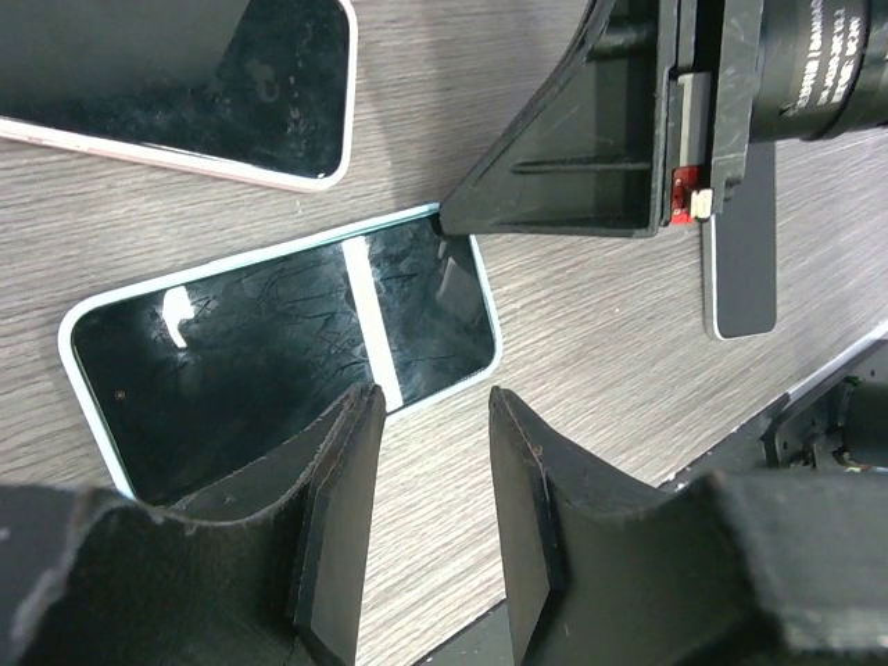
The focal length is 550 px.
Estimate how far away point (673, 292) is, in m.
0.317
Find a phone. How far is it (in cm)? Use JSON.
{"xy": [201, 366], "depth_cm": 17.6}
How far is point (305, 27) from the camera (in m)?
0.191
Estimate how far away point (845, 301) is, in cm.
43.0
